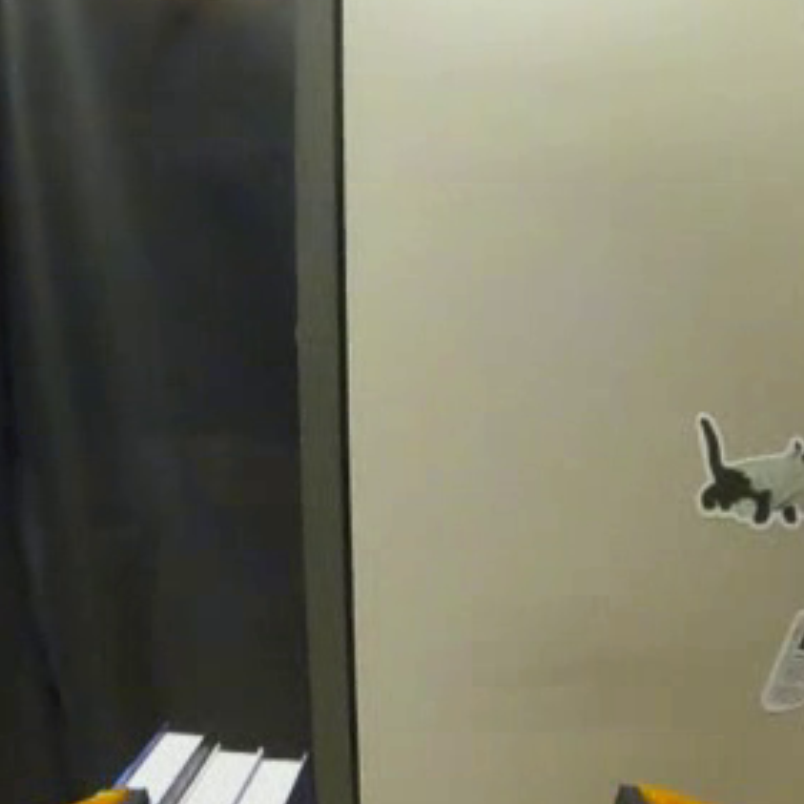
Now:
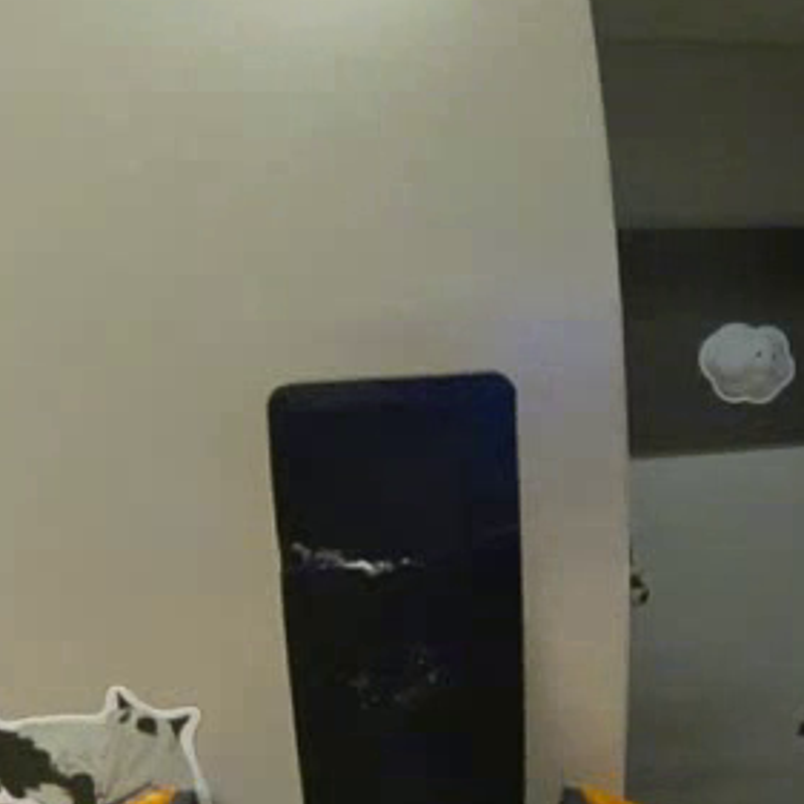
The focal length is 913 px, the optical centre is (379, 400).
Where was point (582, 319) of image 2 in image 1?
out of view
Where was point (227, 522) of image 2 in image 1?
out of view
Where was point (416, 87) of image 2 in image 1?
out of view
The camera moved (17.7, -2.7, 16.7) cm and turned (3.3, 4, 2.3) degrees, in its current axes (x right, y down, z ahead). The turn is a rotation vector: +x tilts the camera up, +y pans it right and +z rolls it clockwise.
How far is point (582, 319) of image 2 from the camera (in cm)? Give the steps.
Match in image 1: out of view, so can't triangulate
Estimated depth ≈ 13.9 cm
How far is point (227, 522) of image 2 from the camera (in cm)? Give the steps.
Match in image 1: out of view, so can't triangulate
Estimated depth ≈ 14.5 cm
